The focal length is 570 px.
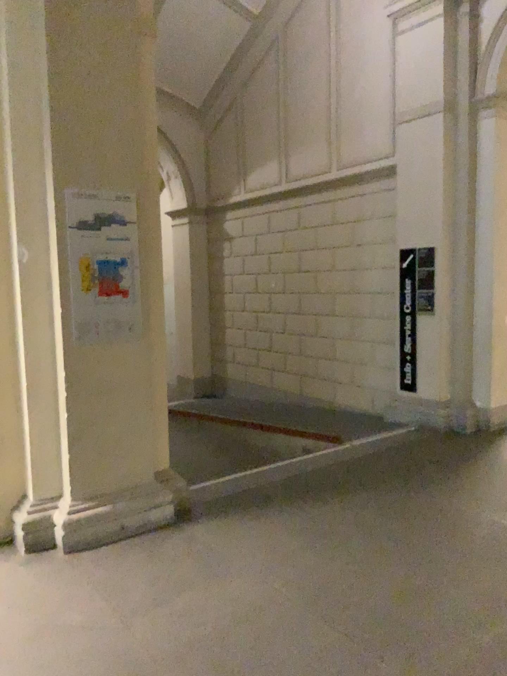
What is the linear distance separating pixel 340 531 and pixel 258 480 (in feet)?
3.01

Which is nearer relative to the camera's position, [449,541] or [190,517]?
[449,541]

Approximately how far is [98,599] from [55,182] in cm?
221

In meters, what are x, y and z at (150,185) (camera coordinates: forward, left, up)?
(3.53, 0.65, 0.94)

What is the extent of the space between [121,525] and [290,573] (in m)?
1.10

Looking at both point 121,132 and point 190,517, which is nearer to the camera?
point 121,132

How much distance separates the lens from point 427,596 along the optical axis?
274 centimetres

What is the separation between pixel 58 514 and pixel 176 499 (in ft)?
2.41

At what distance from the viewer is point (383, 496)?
13.0ft

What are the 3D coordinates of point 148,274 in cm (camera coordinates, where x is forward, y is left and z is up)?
(354, 66, 38)

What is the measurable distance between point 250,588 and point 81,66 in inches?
117

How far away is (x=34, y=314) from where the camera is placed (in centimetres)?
331

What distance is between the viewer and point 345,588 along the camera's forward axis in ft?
9.27

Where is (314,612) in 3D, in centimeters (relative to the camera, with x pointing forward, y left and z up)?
(263, -28, -128)

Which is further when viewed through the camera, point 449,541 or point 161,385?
point 161,385

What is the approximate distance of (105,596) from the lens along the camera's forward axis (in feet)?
9.19

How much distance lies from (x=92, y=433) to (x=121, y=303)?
0.80 metres

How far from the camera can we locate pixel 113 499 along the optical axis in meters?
3.47

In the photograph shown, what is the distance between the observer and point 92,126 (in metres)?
3.29

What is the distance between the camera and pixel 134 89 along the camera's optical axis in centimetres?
343

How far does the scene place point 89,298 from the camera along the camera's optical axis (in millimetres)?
3340
